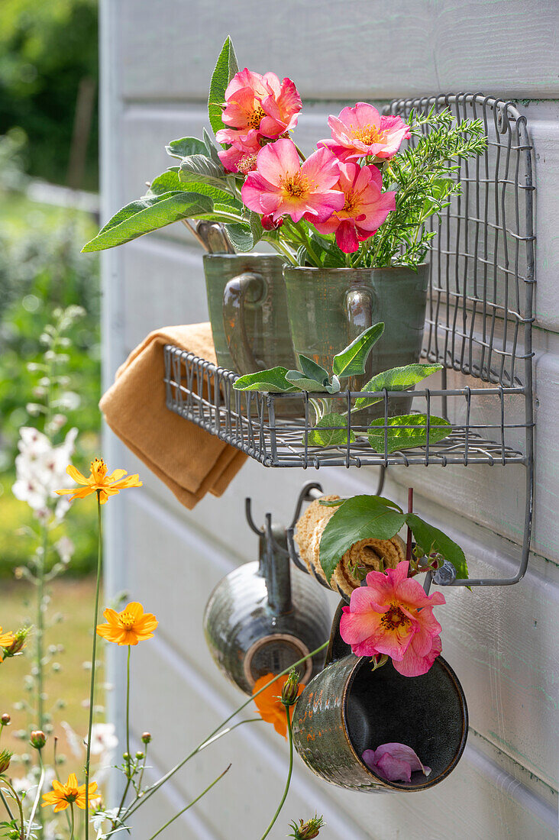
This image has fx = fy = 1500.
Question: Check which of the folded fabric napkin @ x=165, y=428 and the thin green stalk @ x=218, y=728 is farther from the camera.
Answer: The folded fabric napkin

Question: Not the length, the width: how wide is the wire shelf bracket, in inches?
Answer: About 10 inches

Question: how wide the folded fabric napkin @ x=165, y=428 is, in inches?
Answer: About 5 inches

